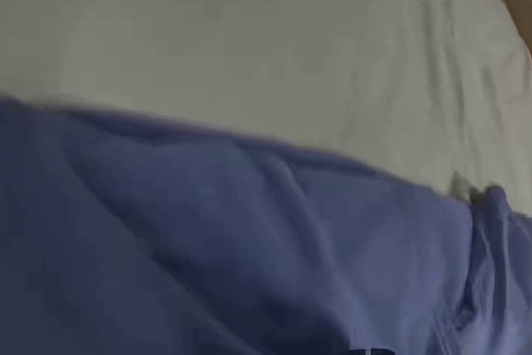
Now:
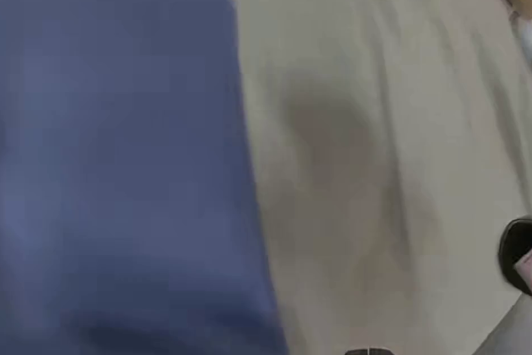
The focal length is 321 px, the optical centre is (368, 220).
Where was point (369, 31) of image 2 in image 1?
[464, 179]
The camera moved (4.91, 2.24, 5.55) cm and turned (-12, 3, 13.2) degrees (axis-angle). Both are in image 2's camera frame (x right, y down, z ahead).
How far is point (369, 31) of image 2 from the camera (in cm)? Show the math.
Same point in image 1: (464, 179)
Lens distortion: too large to triangulate
Depth ≈ 18.6 cm
